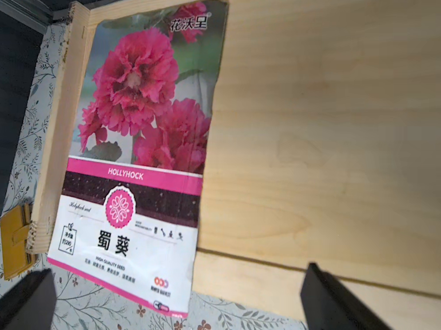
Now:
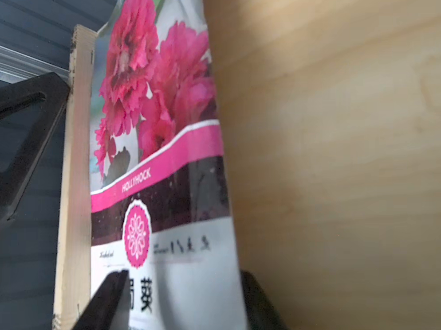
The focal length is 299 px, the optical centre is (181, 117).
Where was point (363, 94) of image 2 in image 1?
[259, 144]
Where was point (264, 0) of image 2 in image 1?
[225, 58]
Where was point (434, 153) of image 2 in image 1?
[278, 186]
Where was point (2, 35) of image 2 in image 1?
out of view
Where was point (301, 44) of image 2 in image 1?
[237, 100]
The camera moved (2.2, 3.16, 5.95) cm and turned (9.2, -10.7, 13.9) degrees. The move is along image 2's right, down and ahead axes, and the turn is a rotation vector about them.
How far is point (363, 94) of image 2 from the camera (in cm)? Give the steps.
Match in image 1: (259, 144)
Lens distortion: small
Without the rotation = (259, 144) rotated by (-9.2, 10.7, -13.9) degrees = (336, 168)
Parallax in y = 168 - 94 = 74 px
Pixels from centre = 168 - 117 = 51 px
Depth = (focal length * move down - pixels from centre * move ahead) / parallax = (299 * 3.16 - 51 * 5.95) / 74 = (944.84 - 303.45) / 74 = 641.39 / 74 = 8.7 cm
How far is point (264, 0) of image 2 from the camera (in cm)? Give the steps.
Match in image 1: (225, 58)
Lens distortion: small, but non-square pixels can throw off triangulation
Depth ≈ 12.8 cm
